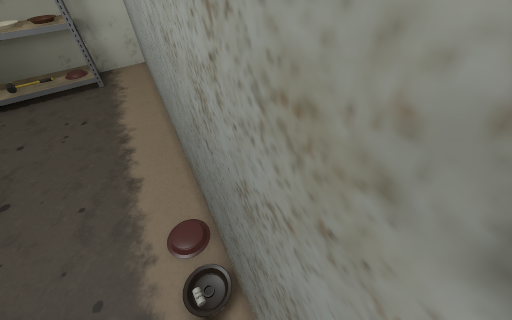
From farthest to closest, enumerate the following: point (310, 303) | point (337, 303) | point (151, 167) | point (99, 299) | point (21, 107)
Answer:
point (21, 107), point (151, 167), point (99, 299), point (310, 303), point (337, 303)

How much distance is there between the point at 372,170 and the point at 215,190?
0.450 m

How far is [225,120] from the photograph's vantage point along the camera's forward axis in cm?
21.6

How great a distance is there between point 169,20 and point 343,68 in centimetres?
31.3

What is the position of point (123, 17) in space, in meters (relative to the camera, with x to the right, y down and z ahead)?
(-1.271, -1.367, 2.265)

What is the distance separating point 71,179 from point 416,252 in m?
1.608

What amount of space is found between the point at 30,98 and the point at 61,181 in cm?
117.2

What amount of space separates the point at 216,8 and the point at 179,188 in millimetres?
1142

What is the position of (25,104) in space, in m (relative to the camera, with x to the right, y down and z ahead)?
(-1.918, -0.462, 1.964)

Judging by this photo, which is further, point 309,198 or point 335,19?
point 309,198

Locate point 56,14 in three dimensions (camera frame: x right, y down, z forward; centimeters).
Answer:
(-170.1, -124.0, 201.2)

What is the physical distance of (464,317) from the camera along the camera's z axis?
60mm

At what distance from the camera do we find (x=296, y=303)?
208 mm

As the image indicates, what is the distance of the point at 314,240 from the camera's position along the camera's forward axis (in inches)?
5.03

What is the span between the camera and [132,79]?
7.344 ft

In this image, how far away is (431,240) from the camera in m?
0.061

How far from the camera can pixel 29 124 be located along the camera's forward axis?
172.6cm

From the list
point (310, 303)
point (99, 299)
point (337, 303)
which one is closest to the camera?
point (337, 303)

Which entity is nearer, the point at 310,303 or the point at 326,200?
the point at 326,200

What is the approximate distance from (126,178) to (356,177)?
139.9cm

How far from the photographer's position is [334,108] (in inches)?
3.06

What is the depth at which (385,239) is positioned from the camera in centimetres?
7.7

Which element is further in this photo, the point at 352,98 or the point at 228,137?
the point at 228,137
